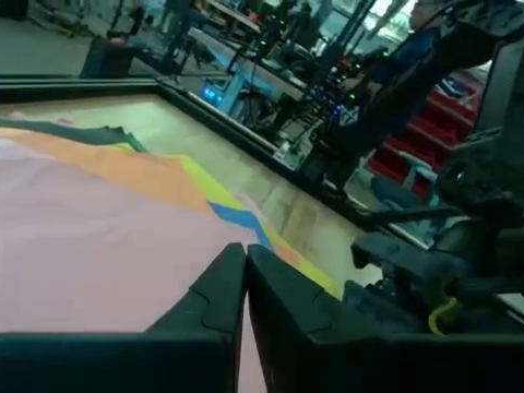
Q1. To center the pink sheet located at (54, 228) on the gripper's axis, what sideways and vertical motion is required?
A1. 5.5 in left; 2.7 in down

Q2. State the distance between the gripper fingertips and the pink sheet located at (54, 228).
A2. 9.2 in

